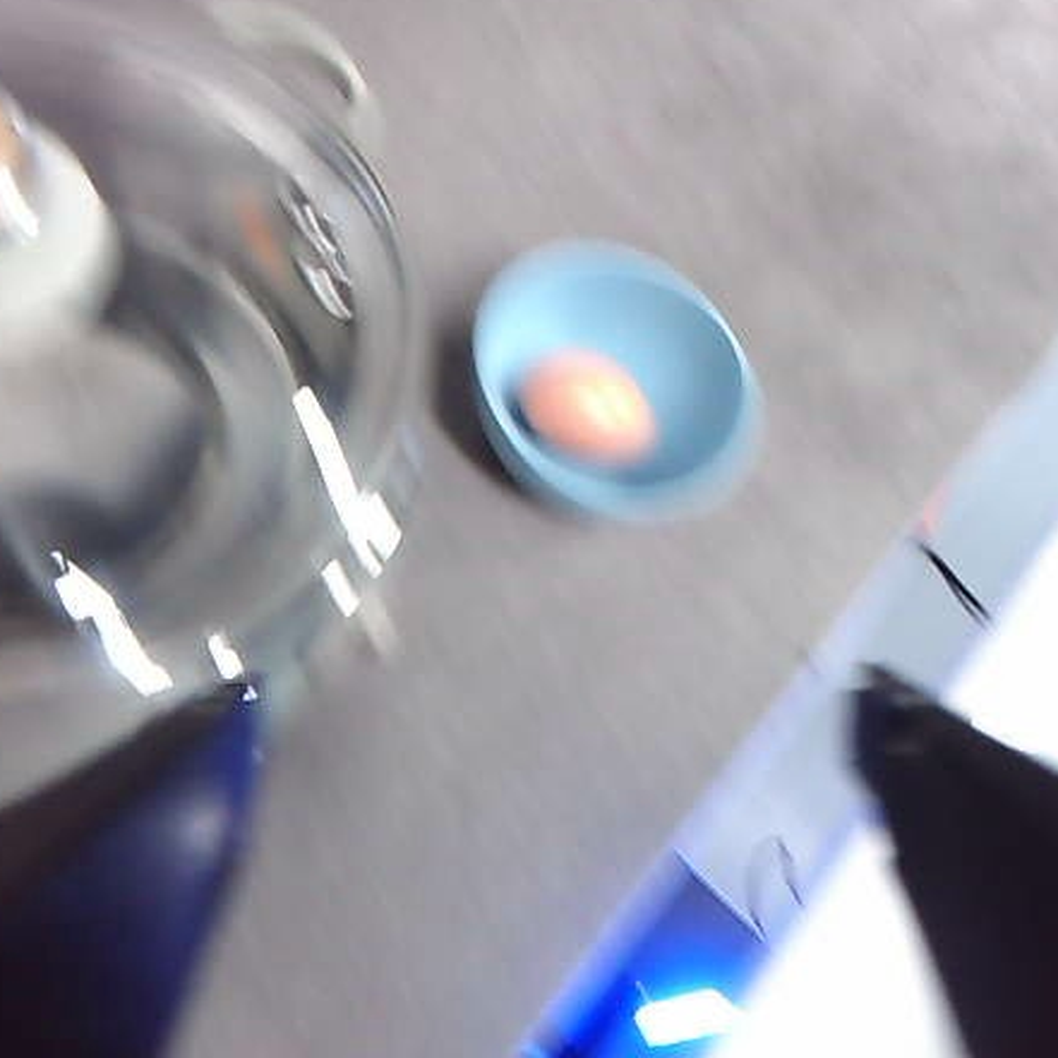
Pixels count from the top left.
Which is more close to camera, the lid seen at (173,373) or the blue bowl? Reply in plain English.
Of the lid seen at (173,373) and the blue bowl, nearest the camera position is the lid.
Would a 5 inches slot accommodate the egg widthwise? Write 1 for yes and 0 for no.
1
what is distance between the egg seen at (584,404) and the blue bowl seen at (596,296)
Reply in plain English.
Going straight from the egg seen at (584,404) to the blue bowl seen at (596,296) covers 2.1 inches.
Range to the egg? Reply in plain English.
The egg sits 17.7 inches from the camera.
